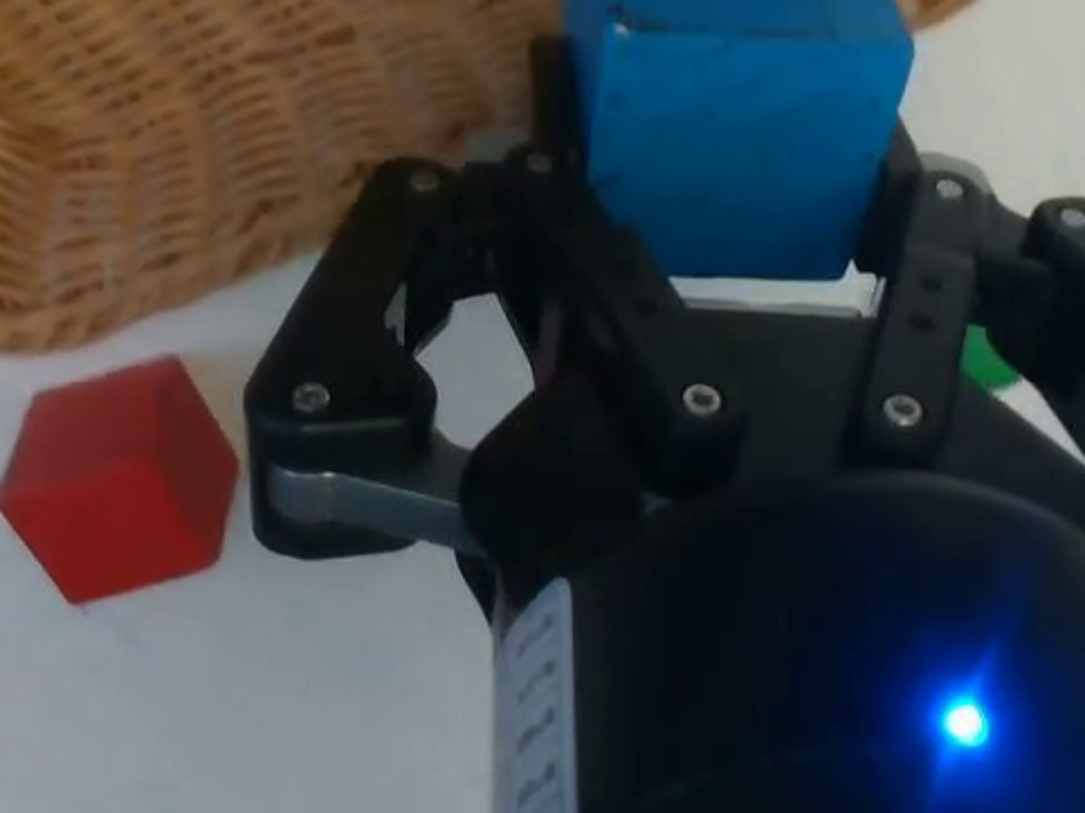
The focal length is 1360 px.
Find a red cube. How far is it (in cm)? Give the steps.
Pixel: (115, 492)
Edges: (5, 514), (230, 450)
Span in pixels = sqrt((230 - 5)**2 + (514 - 450)**2) = 234 px
Physical span ~ 7.2 cm
Distance from the camera = focal length * physical span / span in pixels = 1360 * 7.2 / 234 = 41.8 cm
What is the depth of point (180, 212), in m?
0.352
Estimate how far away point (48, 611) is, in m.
0.495
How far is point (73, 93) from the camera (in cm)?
36.5
